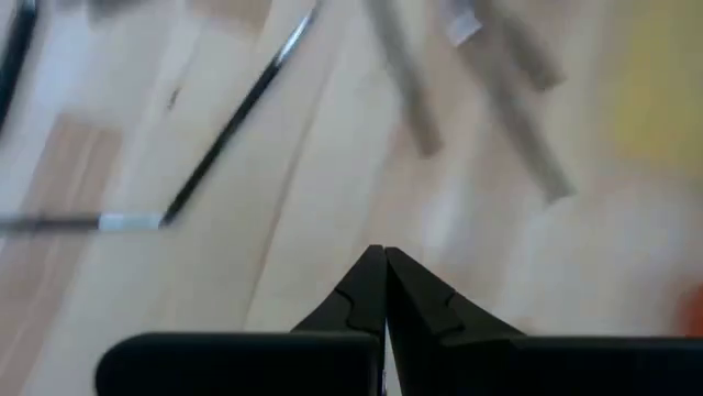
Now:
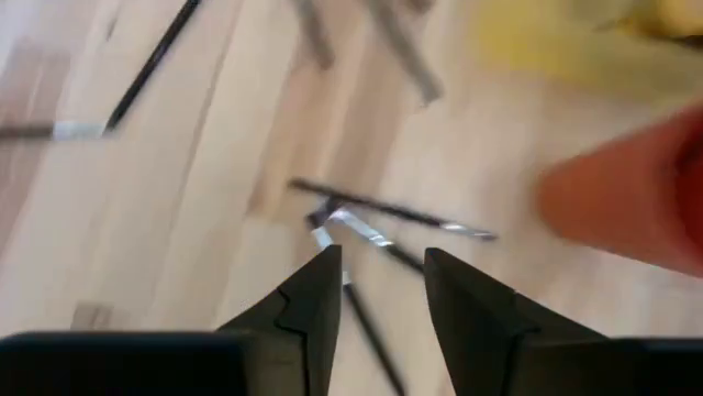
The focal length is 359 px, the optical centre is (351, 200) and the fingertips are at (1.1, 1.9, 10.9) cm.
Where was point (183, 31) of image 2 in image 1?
[258, 107]
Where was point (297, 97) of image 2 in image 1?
[394, 188]
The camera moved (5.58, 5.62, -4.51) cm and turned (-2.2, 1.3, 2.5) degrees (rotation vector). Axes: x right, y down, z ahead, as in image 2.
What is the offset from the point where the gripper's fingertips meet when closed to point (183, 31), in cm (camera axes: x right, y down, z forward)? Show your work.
In image 1: (258, 107)
Lens distortion: small
Without the rotation = (258, 107) rotated by (2.2, -1.3, -2.5) degrees = (244, 96)
Parallax in y = 96 - 31 = 65 px
Pixels from centre = 96 - 200 = -104 px
Depth = (focal length * move down - pixels from centre * move ahead) / parallax = (359 * 5.62 - (-104) * (-4.51)) / 65 = (2017.58 - 469.04) / 65 = 1548.54 / 65 = 23.8 cm
Right of the camera = (x - centre x) * depth / focal length = (183 - 351) * 23.8 / 359 = -11.1 cm
Down from the camera = (y - centre y) * depth / focal length = (31 - 200) * 23.8 / 359 = -11.2 cm
Offset = (right, down, depth) - fingertips = (-11.1, -11.2, 23.8) - (1.1, 1.9, 10.9) = (-12.2, -13.1, 12.9) cm
If I closed now, would that point be between the fingertips? no
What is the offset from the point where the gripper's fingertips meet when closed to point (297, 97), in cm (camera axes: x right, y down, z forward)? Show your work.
In image 1: (394, 188)
Lens distortion: small
Without the rotation = (394, 188) rotated by (2.2, -1.3, -2.5) degrees = (385, 173)
Parallax in x = 385 - 297 = 88 px
Pixels from centre = 385 - 351 = 34 px
Depth = (focal length * move right - pixels from centre * move ahead) / parallax = (359 * 5.58 - 34 * (-4.51)) / 88 = (2003.22 - (-153.34)) / 88 = 2156.56 / 88 = 24.5 cm
Right of the camera = (x - centre x) * depth / focal length = (297 - 351) * 24.5 / 359 = -3.7 cm
Down from the camera = (y - centre y) * depth / focal length = (97 - 200) * 24.5 / 359 = -7.0 cm
Offset = (right, down, depth) - fingertips = (-3.7, -7.0, 24.5) - (1.1, 1.9, 10.9) = (-4.8, -8.9, 13.6) cm
If I closed now, would that point be between the fingertips? no
